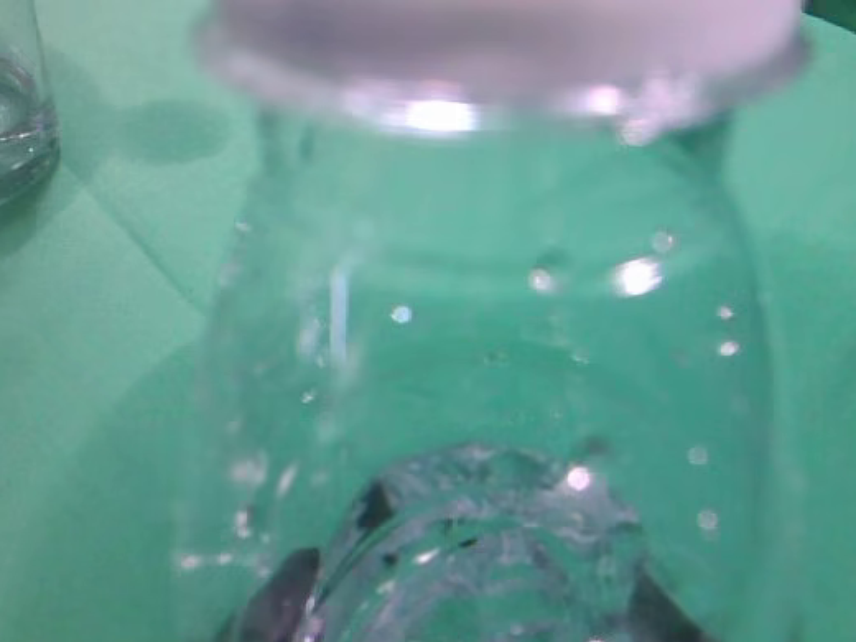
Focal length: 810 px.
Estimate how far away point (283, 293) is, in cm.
27.0
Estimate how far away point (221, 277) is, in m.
0.271
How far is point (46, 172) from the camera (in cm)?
30.0
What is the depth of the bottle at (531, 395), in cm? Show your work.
Physical size: about 17.3 cm
Opposite edges: (201, 392), (772, 398)
Size in pixels = sqrt((772 - 201)^2 + (398 - 392)^2) = 571 px
Depth = focal length * physical size / size in pixels = 810 * 17.3 / 571 = 24.5 cm
